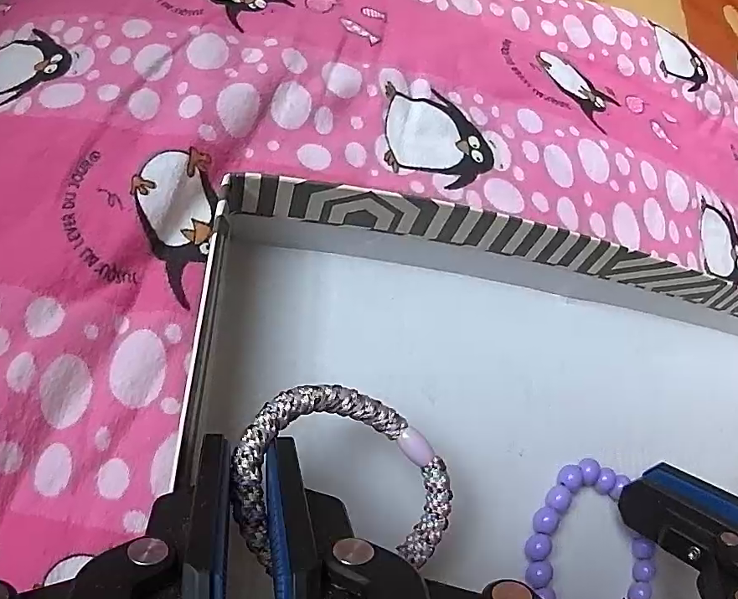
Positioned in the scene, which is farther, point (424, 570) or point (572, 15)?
point (572, 15)

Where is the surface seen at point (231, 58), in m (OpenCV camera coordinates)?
(-0.054, -0.105, 0.201)

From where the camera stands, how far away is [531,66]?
259mm

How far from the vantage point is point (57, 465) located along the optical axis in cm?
12.1

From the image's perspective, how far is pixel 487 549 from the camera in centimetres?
15.0

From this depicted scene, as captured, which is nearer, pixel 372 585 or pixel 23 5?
pixel 372 585

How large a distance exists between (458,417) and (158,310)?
0.10 m

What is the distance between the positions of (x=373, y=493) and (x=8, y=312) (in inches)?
4.98

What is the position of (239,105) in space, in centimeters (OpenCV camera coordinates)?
(-4.8, -7.8, 19.1)

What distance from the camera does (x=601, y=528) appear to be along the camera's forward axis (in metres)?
0.17

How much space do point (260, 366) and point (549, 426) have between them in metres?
0.10

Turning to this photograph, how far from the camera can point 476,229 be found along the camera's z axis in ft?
0.56

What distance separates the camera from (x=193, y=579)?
0.226 ft

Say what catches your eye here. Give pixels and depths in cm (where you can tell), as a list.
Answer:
- purple bead bracelet (552, 529)
- grey braided bracelet (334, 409)
- pink blanket (17, 252): 14.0 cm
- shallow white box (502, 336): 18.7 cm

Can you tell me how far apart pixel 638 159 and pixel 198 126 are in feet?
0.74

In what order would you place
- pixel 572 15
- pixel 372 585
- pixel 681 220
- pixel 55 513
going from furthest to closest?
1. pixel 572 15
2. pixel 681 220
3. pixel 55 513
4. pixel 372 585

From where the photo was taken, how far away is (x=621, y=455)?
18.2 cm

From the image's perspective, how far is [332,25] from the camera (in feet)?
0.77
